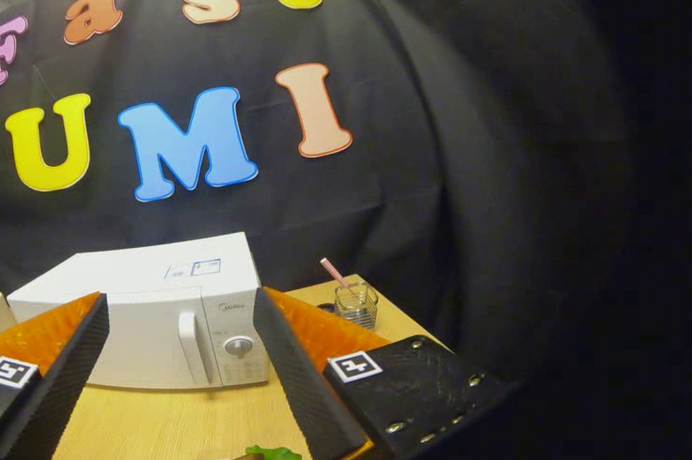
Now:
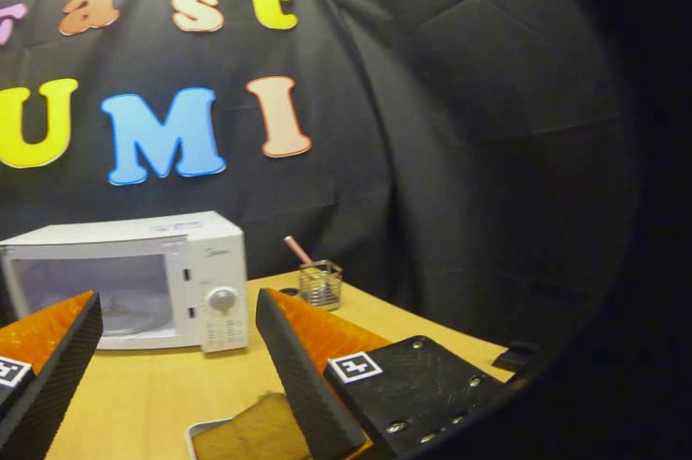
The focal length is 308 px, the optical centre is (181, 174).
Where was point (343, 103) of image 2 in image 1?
[384, 90]
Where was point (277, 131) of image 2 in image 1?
[313, 127]
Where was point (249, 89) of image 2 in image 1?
[278, 82]
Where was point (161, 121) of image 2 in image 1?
[183, 129]
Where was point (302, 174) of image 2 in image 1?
[343, 173]
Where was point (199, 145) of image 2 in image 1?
[227, 150]
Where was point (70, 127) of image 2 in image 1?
[89, 145]
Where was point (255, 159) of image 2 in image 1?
[291, 160]
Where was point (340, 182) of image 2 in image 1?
[386, 182]
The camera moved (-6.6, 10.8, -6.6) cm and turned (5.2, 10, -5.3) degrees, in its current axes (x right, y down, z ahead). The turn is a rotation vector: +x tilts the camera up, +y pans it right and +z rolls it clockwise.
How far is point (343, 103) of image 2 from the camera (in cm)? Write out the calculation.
Match in image 1: (384, 90)
Lens distortion: too large to triangulate
Estimated depth ≈ 87.2 cm
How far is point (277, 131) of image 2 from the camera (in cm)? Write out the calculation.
Match in image 1: (313, 127)
Lens distortion: too large to triangulate
Estimated depth ≈ 89.1 cm
